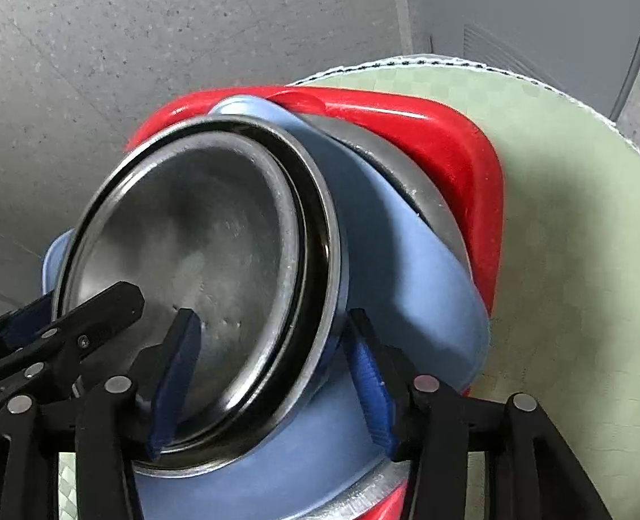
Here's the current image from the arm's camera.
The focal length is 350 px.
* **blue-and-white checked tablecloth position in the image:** Not in this picture.
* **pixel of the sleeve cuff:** Can't see any sleeve cuff.
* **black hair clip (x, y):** Not in frame.
* **can see the blue dish:** Yes.
